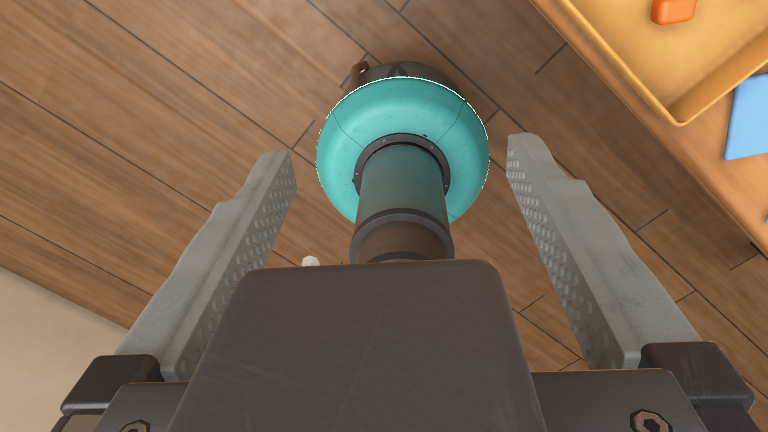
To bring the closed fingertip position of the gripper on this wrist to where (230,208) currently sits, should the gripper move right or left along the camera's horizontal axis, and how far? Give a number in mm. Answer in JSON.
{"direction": "left", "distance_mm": 51}

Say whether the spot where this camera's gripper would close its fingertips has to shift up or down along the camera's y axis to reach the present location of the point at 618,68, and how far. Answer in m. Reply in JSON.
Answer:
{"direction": "up", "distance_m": 0.115}

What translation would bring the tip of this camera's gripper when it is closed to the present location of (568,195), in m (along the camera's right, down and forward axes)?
(0.045, 0.015, -0.048)

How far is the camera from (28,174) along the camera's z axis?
1.37 m

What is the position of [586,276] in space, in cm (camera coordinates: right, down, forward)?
(4.3, 1.3, 9.3)

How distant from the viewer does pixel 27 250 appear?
1538 millimetres

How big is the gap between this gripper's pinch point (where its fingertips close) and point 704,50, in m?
0.40

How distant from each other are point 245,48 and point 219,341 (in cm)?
123.5

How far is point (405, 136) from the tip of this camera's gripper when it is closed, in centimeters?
67.0

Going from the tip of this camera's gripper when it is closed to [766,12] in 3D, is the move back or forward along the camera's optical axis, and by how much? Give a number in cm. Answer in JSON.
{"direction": "forward", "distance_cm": 22.0}

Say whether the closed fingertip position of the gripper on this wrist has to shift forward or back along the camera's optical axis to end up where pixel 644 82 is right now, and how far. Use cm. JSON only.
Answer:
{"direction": "forward", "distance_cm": 25.7}

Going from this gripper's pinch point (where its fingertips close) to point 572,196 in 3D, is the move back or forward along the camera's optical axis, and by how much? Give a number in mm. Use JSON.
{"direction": "back", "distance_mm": 49}

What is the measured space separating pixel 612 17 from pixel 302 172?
1.04 meters

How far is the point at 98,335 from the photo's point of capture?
1.65 meters

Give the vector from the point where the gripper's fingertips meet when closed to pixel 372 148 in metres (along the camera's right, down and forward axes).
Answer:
(-0.027, -0.109, 0.672)

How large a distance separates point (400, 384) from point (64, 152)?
5.324 feet

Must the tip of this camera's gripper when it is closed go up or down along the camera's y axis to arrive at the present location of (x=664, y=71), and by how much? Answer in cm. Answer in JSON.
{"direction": "up", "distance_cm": 11.7}

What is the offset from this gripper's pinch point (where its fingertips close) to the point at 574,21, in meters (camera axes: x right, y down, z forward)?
(0.164, -0.152, 0.223)

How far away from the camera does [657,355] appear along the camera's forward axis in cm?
7.3

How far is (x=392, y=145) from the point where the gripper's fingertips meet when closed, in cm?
66.3
